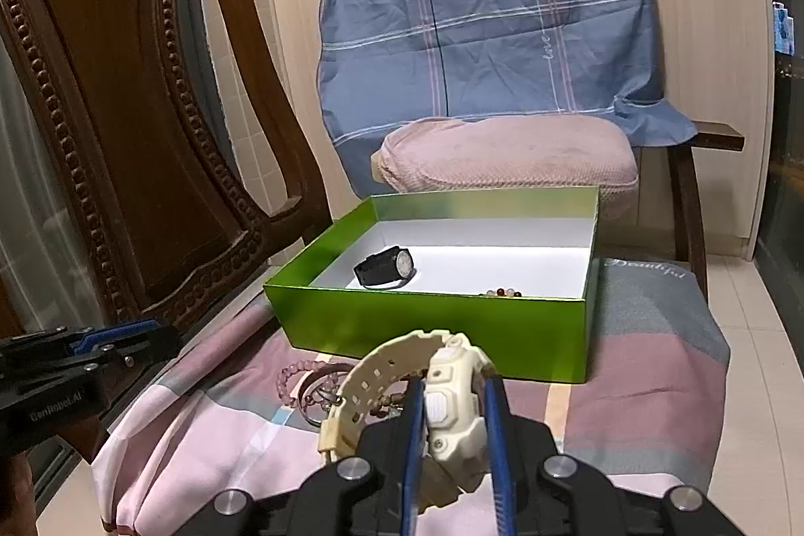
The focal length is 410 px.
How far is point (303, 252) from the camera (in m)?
0.393
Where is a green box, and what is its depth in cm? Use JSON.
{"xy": [485, 237], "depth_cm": 47.2}
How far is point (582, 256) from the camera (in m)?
0.423
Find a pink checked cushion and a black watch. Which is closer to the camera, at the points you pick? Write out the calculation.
Pink checked cushion: pixel (515, 149), depth ≈ 54.5 cm
Black watch: pixel (388, 267), depth ≈ 43.2 cm
Compare the depths: 43.2 < 54.5
Closer: black watch
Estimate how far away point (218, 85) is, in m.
1.105
